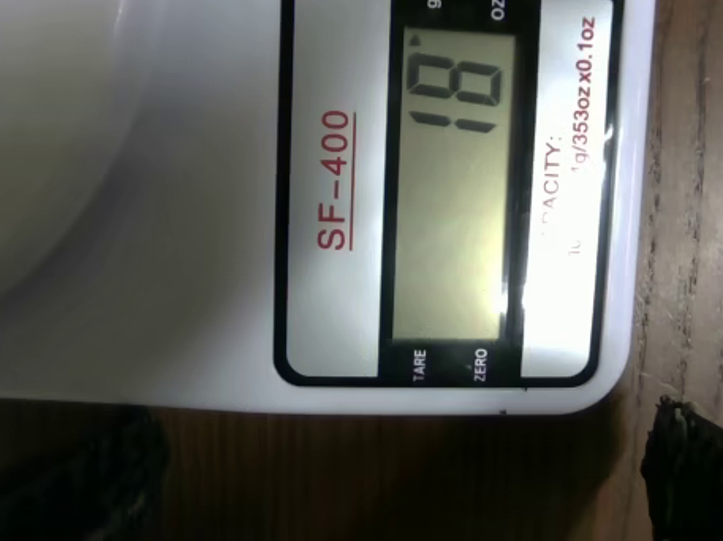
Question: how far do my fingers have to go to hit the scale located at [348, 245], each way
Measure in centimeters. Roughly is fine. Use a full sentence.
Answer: I can touch the scale with my fingertips by moving 1 cm left, 4 cm up and 1 cm forward.

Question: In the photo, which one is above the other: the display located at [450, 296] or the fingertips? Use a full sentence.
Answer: In the photo, the display located at [450, 296] is above the fingertips.

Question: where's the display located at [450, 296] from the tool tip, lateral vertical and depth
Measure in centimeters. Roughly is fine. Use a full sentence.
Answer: From the current fingertip position, the display is reached by moving 1 cm right, 3 cm up and 1 cm forward.

